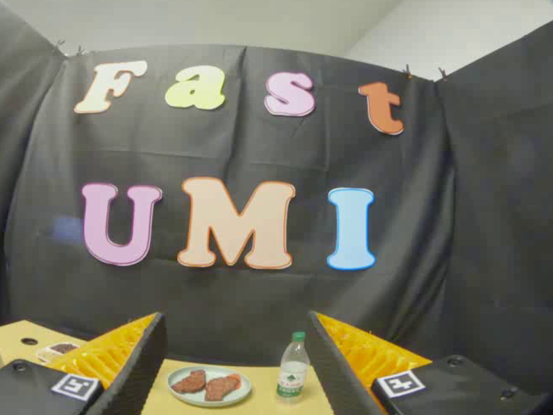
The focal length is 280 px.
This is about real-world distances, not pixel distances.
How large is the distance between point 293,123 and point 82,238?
0.912 metres

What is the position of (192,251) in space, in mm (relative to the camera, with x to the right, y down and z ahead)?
(-266, 164, 857)

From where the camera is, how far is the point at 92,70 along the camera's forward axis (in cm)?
93.8

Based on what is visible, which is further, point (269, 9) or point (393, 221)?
point (269, 9)

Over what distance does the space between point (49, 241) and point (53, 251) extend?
47mm

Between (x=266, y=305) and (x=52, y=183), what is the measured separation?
0.954 metres

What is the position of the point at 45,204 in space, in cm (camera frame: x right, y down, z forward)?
(-87.1, -1.7, 79.2)

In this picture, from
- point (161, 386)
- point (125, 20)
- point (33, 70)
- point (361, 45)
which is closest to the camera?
point (161, 386)

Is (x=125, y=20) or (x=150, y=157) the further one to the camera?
(x=125, y=20)

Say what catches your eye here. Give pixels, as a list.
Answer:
- water bottle (293, 366)

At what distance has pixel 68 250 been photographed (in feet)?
2.573

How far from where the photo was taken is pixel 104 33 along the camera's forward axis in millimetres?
1399

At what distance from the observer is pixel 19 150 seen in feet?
2.489

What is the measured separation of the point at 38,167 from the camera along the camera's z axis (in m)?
0.805

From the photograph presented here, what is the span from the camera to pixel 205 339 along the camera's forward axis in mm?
808

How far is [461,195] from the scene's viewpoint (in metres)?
0.976

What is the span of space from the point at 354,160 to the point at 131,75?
1.012 meters

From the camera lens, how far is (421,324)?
91.8cm
